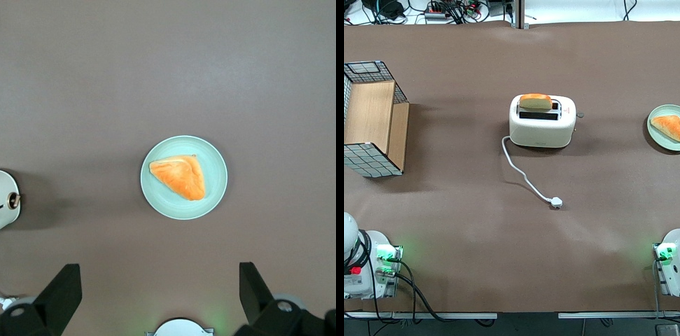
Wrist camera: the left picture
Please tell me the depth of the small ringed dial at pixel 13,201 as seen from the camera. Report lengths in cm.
about 62.2 centimetres
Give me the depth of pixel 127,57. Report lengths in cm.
about 59.4 centimetres
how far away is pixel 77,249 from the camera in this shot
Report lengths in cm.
about 68.9 centimetres
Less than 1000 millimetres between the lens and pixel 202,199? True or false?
true
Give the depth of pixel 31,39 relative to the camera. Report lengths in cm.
about 59.3 centimetres
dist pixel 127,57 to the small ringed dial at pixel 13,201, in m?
about 0.413 metres
